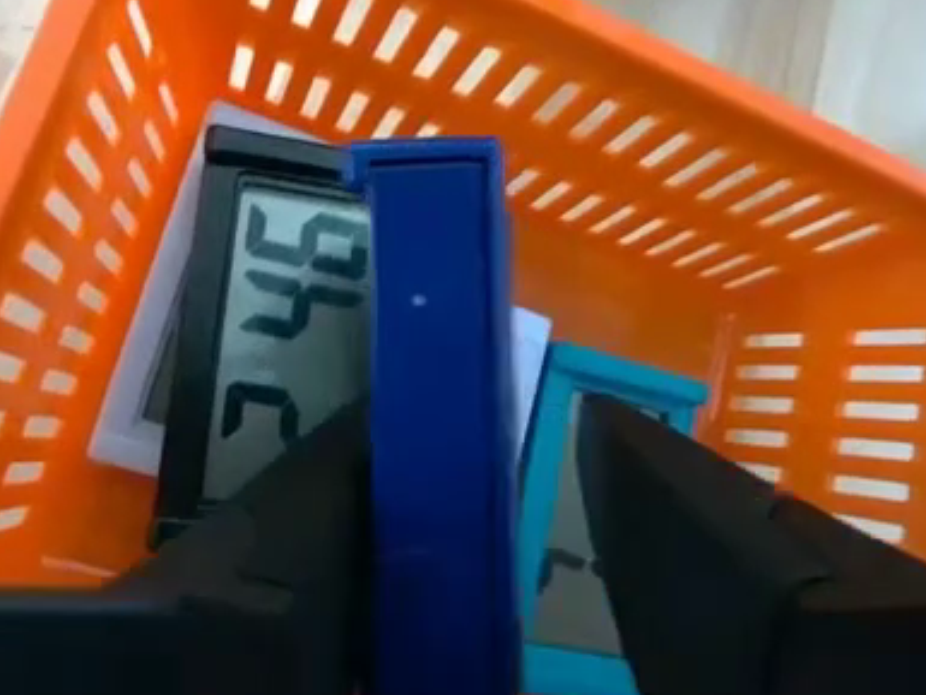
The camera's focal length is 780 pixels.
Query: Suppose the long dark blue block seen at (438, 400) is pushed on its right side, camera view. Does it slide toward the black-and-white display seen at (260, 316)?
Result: yes
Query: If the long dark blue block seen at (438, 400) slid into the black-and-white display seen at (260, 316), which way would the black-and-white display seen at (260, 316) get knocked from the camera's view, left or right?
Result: left
